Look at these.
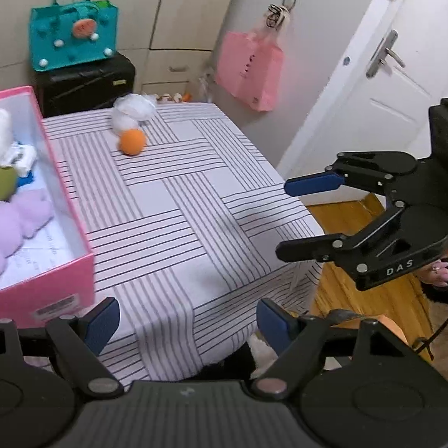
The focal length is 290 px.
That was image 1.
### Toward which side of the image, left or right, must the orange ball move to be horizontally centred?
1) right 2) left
1) right

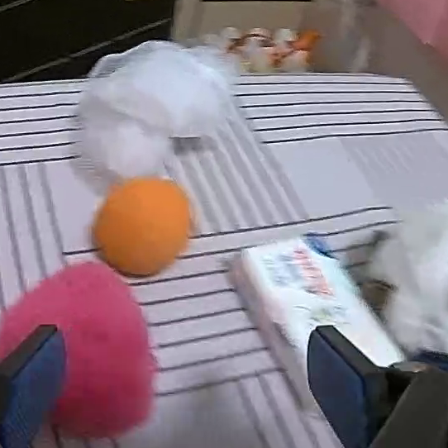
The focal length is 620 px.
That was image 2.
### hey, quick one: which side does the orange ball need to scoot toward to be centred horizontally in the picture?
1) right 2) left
1) right

